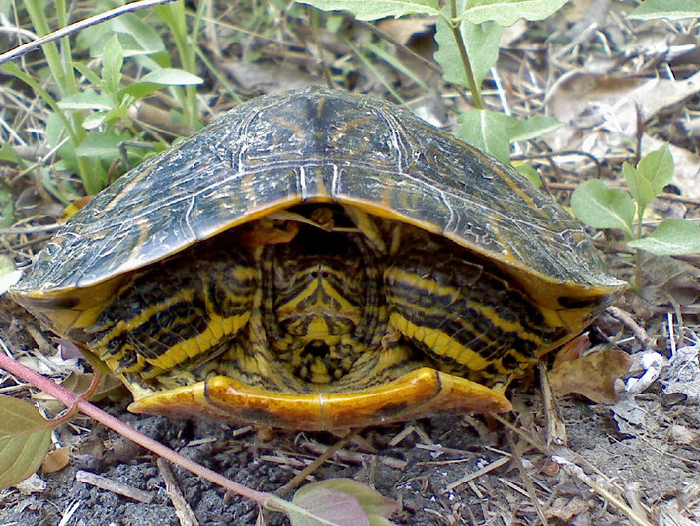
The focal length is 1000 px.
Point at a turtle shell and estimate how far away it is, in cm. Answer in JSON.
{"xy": [319, 172], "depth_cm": 23.3}
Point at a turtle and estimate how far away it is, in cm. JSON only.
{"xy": [318, 270], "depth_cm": 25.1}
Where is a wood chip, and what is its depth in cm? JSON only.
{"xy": [114, 486], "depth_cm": 24.4}
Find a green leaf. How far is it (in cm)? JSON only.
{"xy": [366, 502], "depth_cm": 22.5}
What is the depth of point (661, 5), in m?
0.27
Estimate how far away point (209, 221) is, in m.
0.23
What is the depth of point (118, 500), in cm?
24.2
